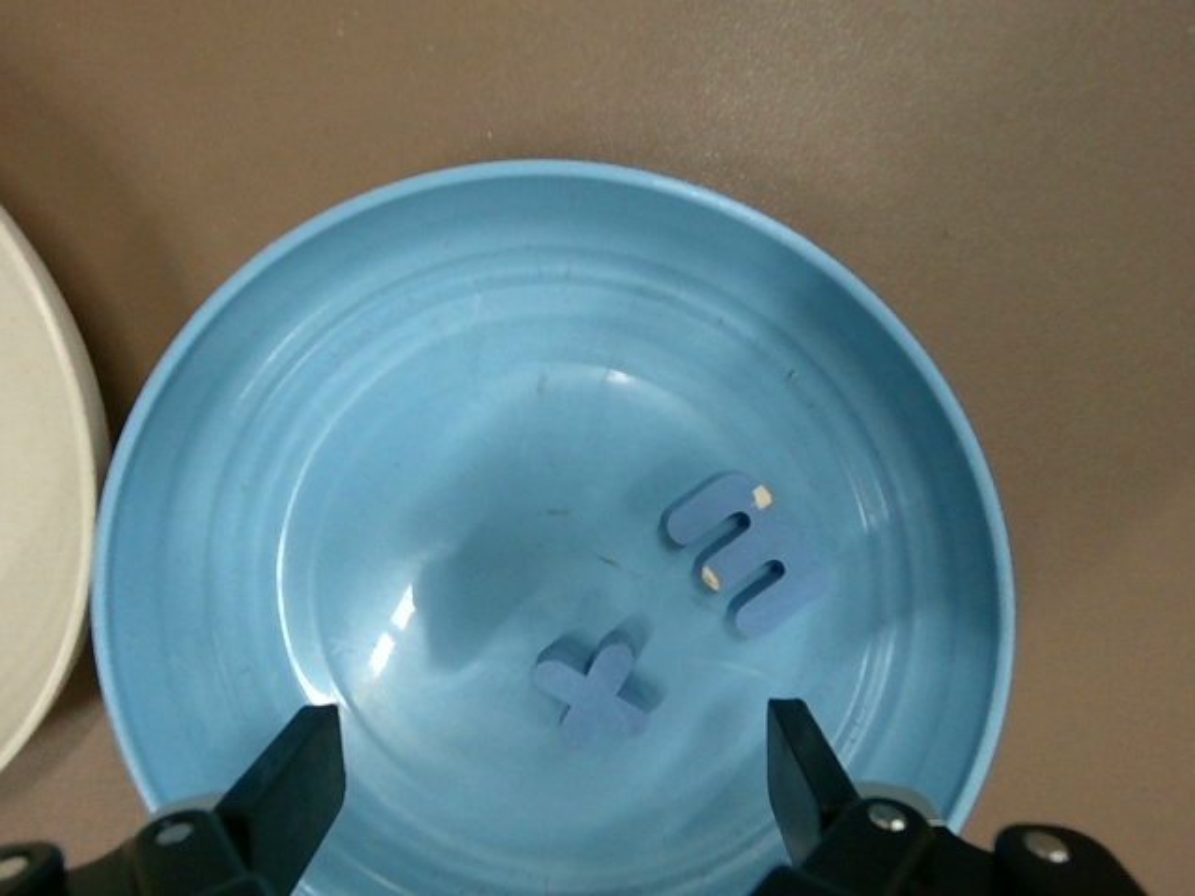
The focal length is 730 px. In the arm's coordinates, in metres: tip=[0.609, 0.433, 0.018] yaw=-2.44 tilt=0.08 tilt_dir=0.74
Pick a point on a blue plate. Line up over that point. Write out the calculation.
Blue plate: pixel (400, 465)
Going straight down, the gripper lands at: (558, 698)
Gap right in the picture ≈ -0.037 m
Gap up in the picture ≈ 0.055 m
Picture right, in the arm's axes = (cos(yaw), sin(yaw)) = (cos(-2.44), sin(-2.44)) = (-0.764, -0.645)
Picture up, in the arm's axes = (-sin(yaw), cos(yaw)) = (0.645, -0.764)
Move = gap right · picture right + gap up · picture up = -0.037 · (-0.764, -0.645) + 0.055 · (0.645, -0.764) = (0.064, -0.018) m
Goal = tip + move = (0.609, 0.433) + (0.064, -0.018) = (0.673, 0.415) m
Distance to move = √(0.064² + (-0.018)²) = 0.066 m
Lined up before the move (within 0.02 m)? 0.066 ≥ 0.02, so no
